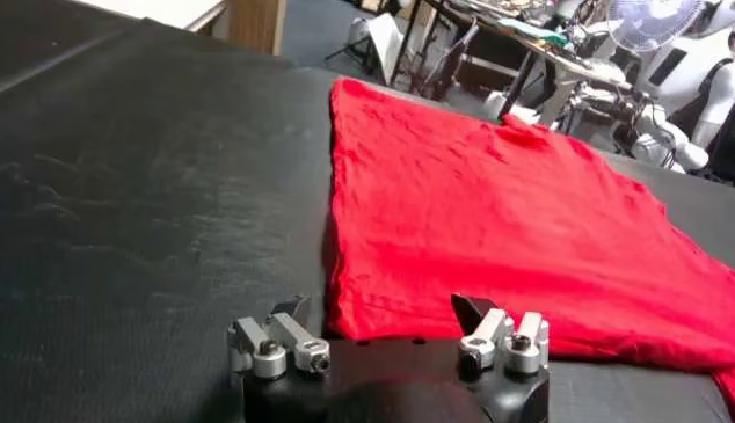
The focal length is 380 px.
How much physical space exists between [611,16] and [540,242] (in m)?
1.518

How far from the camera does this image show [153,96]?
0.387 m

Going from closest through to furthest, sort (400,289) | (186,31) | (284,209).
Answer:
(400,289), (284,209), (186,31)

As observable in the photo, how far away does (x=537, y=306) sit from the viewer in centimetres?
30.4

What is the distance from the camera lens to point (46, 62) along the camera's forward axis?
38.0 cm

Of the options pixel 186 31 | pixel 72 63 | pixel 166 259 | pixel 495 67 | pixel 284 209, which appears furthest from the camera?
pixel 495 67

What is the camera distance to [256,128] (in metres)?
0.399

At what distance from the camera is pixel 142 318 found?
0.204 meters

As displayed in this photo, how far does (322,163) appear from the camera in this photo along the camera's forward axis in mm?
383

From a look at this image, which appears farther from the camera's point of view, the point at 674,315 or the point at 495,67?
the point at 495,67

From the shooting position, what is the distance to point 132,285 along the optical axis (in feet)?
0.711

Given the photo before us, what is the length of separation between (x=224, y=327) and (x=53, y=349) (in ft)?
0.251

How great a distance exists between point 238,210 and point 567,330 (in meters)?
0.269

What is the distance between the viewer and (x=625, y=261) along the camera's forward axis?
1.339ft

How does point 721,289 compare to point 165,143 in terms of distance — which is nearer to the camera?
point 165,143

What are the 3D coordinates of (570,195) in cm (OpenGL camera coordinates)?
(26.7, 2.1, -49.7)

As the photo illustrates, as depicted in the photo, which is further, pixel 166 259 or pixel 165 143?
pixel 165 143

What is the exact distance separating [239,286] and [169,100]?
256 mm

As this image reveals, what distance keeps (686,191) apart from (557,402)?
2.094ft

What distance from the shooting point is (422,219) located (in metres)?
0.352

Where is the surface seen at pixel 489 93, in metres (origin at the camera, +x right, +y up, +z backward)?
(1.229, 1.188, -3.822)

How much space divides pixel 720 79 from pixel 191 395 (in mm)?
2137

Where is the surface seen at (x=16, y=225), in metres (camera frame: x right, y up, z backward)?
(-0.209, -0.008, -0.225)
